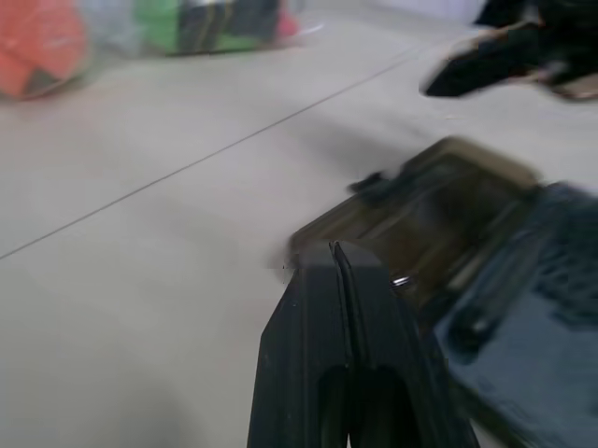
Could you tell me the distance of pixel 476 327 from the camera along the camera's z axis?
165 millimetres

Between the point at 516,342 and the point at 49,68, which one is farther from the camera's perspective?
the point at 49,68

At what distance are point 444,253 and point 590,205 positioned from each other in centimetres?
12.0

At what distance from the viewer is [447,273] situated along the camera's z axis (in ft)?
0.639

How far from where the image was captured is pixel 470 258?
20.3 centimetres

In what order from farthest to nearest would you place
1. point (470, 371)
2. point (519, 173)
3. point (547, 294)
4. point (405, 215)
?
point (519, 173), point (405, 215), point (547, 294), point (470, 371)

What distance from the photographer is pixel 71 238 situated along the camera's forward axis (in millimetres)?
213

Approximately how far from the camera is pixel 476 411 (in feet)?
0.460

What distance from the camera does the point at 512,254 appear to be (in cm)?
20.2

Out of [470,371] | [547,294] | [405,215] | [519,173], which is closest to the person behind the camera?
[470,371]

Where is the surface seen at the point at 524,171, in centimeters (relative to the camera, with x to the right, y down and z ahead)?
(17.2, -4.1, 27.5)

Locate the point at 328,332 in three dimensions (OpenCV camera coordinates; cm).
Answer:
(0.5, 1.8, 6.0)

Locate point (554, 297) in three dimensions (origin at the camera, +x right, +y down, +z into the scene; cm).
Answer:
(12.8, 3.6, 18.1)

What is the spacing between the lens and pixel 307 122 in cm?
33.0

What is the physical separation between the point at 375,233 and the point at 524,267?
0.081m

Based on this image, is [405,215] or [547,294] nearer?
[547,294]

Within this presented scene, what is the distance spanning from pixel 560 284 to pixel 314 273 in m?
0.178

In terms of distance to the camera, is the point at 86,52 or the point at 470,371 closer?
the point at 470,371

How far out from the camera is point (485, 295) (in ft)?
0.587

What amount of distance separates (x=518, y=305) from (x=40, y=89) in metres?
0.380

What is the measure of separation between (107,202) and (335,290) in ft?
0.704

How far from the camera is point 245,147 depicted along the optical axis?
0.292m

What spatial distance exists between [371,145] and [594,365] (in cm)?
20.9
